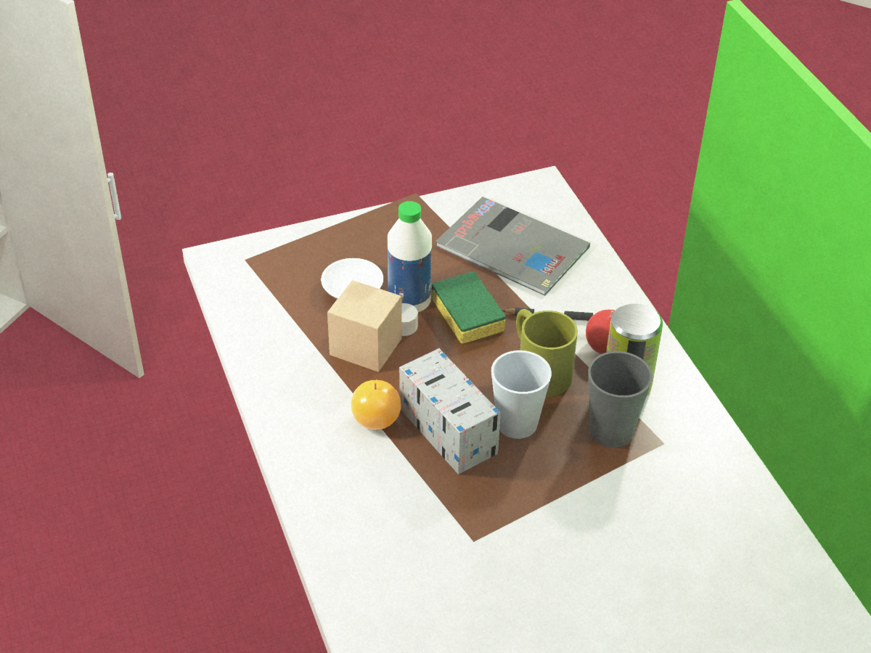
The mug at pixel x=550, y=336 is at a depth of 1.87 m.
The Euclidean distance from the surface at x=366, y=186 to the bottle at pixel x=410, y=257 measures 1.62 m.
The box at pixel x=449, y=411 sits 1.73 m from the camera.
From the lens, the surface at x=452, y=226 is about 2.09 m away.
